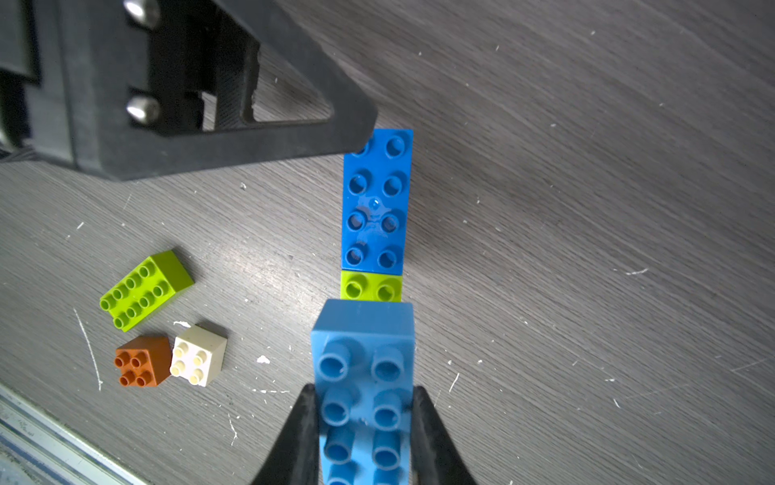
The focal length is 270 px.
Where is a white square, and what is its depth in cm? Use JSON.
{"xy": [200, 347], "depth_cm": 20.7}
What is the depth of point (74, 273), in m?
0.235
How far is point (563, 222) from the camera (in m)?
0.170
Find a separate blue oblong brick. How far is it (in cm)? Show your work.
Pixel: (364, 174)
Edges: (343, 198), (408, 202)
Apparent size = √((408 − 343)² + (202 − 198)²) = 65 px
Real size ≈ 2.5 cm
Depth = focal length × real size ÷ apparent size = 270 × 2.5 ÷ 65 = 10.4 cm
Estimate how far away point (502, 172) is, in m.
0.170
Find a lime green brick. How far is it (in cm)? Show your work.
Pixel: (160, 278)
Edges: (110, 314), (180, 263)
Apparent size = √((180 − 110)² + (314 − 263)²) = 87 px
Real size ≈ 6.7 cm
Depth = focal length × real size ÷ apparent size = 270 × 6.7 ÷ 87 = 20.8 cm
